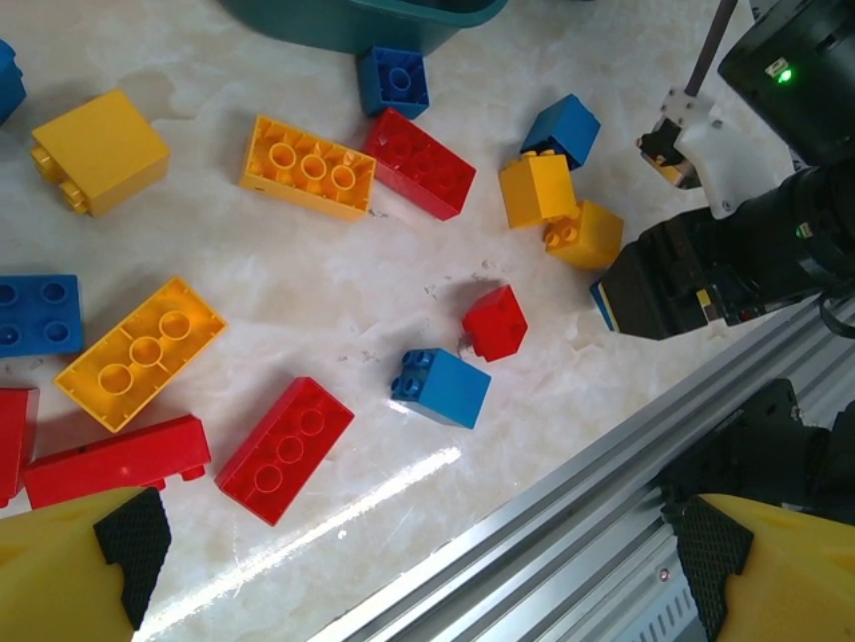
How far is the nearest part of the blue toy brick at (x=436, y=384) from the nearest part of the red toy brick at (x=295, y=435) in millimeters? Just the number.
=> 31
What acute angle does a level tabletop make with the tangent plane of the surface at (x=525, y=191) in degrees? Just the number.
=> 90
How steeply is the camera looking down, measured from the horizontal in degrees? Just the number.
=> 60
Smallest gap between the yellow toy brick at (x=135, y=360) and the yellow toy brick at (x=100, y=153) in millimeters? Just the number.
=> 39
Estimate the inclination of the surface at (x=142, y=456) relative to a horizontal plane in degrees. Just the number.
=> 1
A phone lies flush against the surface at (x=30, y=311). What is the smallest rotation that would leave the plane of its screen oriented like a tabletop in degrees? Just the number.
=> 4
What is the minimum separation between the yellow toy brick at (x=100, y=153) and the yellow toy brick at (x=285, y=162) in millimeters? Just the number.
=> 32
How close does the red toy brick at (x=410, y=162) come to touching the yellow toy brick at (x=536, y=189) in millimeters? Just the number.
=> 37
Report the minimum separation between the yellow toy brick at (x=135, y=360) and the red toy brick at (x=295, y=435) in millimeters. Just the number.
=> 41
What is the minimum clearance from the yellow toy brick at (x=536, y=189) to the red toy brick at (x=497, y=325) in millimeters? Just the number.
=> 43
